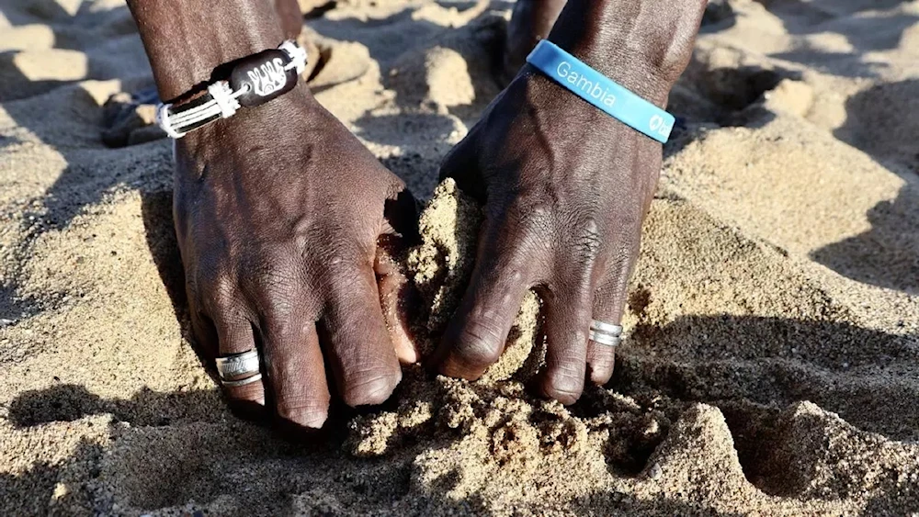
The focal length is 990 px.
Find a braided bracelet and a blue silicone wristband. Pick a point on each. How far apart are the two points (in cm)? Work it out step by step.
Braided bracelet: at (237, 90), depth ≈ 40.9 cm
Blue silicone wristband: at (602, 91), depth ≈ 40.9 cm
Gap across the image ≈ 15.1 cm
Depth gap = 40.9 − 40.9 = 0.0 cm
Distance = √(gap across the image² + depth gap²) = √(15.1² + 0.0²) = 15.1 cm
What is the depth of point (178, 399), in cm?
38.4
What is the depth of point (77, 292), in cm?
39.9
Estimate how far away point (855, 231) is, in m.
0.526
